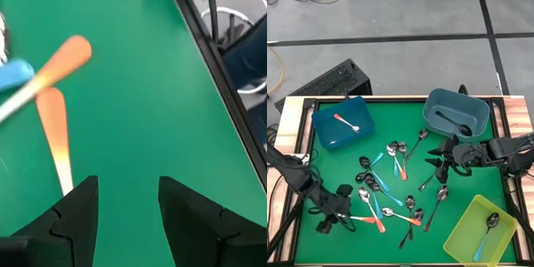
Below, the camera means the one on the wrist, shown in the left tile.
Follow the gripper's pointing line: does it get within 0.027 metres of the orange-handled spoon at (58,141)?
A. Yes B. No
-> B. No
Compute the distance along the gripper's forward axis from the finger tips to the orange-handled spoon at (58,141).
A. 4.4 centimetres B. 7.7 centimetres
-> B. 7.7 centimetres
